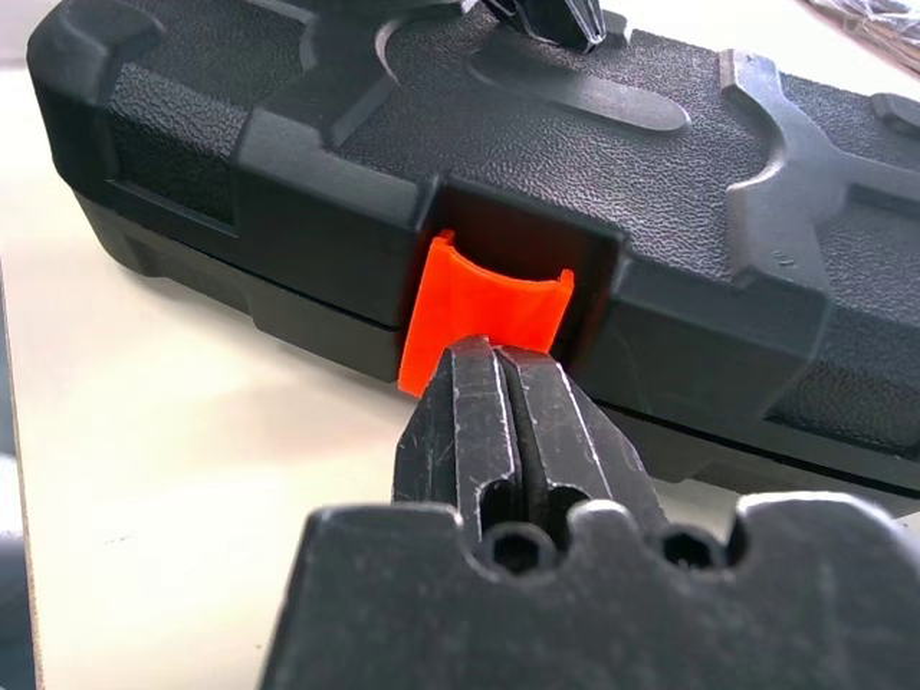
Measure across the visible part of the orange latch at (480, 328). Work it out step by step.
Real size ≈ 2.8 cm
Endpoints: (414, 306), (548, 351)
Size in pixels = √((548 − 414)² + (351 − 306)²) = 141 px
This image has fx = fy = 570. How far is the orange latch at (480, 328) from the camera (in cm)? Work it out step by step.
Distance = focal length × real size / size in pixels = 570 × 2.8 / 141 = 11.3 cm
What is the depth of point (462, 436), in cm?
6.9
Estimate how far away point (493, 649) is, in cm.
4.3
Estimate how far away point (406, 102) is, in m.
0.122
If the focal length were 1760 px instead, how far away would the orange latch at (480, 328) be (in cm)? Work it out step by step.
Distance = focal length × real size / size in pixels = 1760 × 2.8 / 141 = 35.0 cm
